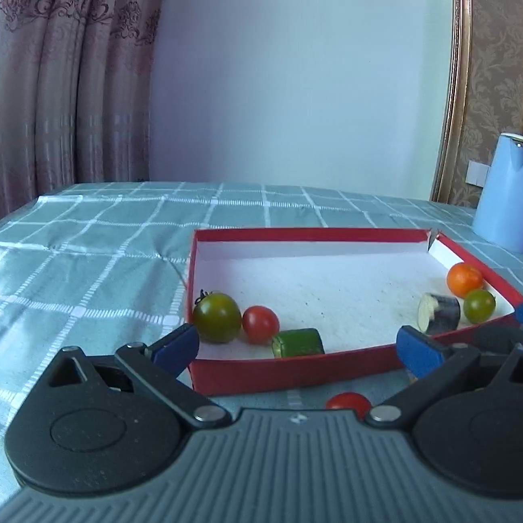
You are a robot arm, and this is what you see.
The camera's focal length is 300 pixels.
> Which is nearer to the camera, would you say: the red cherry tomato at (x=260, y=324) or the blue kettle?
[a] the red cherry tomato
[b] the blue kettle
a
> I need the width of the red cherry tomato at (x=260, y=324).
1 inch
